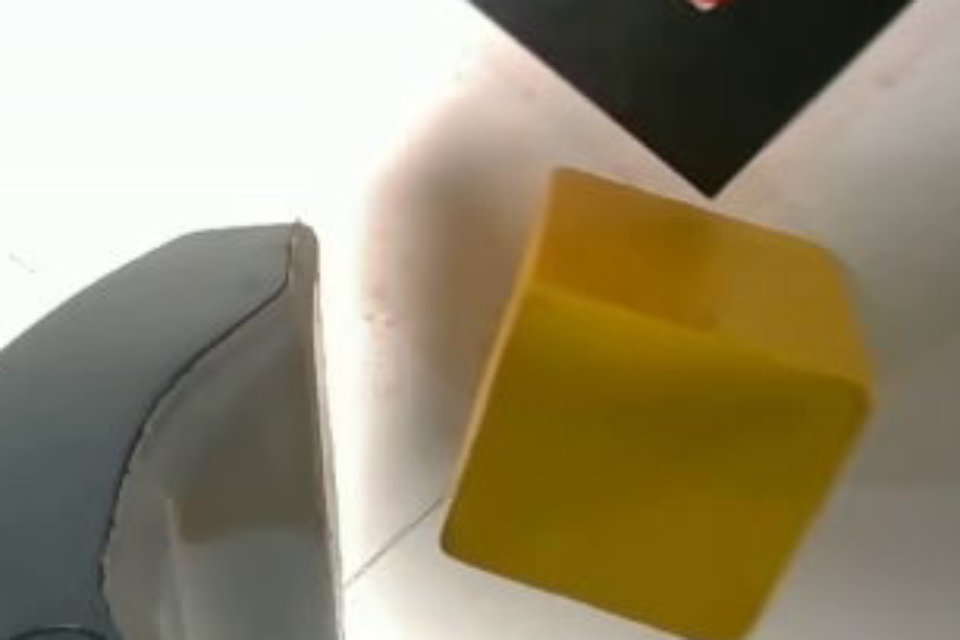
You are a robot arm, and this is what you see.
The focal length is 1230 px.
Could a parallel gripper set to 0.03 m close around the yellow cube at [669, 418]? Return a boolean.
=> false
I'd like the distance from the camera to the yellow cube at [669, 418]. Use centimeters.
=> 13.9
